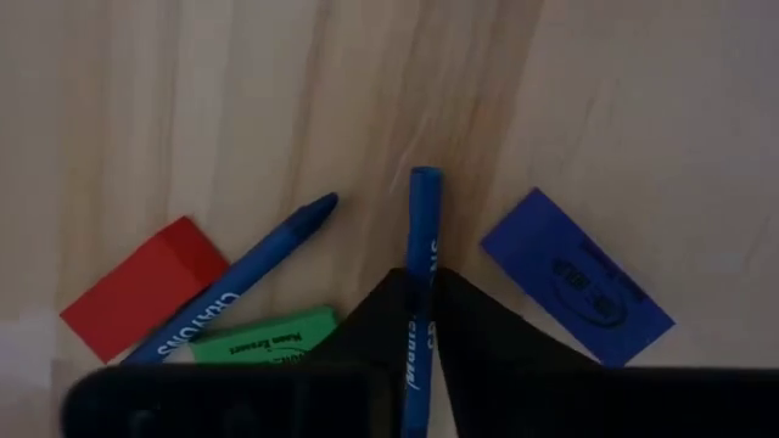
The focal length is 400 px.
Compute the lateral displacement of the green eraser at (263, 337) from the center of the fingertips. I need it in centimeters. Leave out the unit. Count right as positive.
-3.9

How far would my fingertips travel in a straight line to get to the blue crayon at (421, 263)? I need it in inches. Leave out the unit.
1.1

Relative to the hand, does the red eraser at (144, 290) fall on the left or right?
left

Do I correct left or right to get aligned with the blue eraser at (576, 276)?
right

